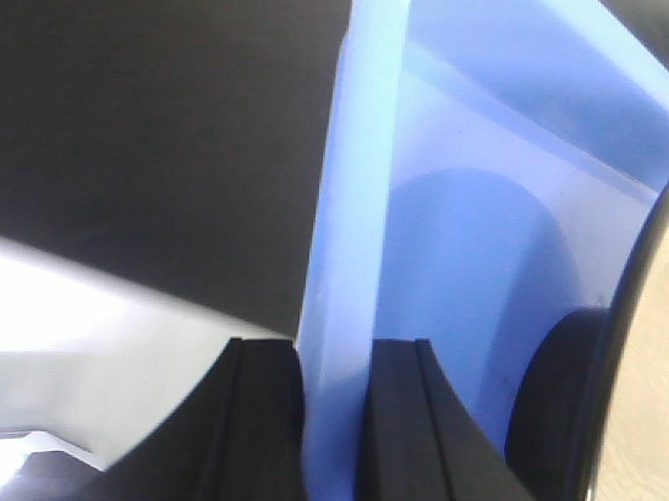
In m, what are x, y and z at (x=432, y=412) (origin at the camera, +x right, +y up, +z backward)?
(0.014, -0.023, -0.086)

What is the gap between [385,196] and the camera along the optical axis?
11.3cm

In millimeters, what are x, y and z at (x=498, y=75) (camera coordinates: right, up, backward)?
(54, 58, -198)

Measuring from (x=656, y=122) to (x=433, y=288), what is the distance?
98mm

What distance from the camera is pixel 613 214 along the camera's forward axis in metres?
0.259

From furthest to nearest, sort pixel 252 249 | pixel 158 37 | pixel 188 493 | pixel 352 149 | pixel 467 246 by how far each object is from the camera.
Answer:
1. pixel 252 249
2. pixel 158 37
3. pixel 467 246
4. pixel 352 149
5. pixel 188 493

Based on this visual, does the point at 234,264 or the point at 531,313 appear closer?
the point at 531,313

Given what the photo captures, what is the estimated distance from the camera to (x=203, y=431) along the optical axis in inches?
3.06

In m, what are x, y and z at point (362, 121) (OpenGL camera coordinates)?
(0.005, 0.025, -0.116)

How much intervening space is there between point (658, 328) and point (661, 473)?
1.97 inches

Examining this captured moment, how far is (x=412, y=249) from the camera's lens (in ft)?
0.686

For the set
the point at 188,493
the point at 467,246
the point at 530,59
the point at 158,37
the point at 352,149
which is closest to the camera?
the point at 188,493

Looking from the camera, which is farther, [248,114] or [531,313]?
[248,114]

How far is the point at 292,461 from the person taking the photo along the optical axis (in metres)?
0.076

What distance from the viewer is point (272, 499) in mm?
69

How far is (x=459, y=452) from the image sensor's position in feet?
0.254

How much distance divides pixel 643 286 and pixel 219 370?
0.111 metres

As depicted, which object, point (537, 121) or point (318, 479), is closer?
point (318, 479)

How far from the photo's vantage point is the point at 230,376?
0.294 feet

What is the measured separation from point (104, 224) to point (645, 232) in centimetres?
25.7

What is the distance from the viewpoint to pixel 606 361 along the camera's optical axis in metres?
0.139

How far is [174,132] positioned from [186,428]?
289mm

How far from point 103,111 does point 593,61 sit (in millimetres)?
240
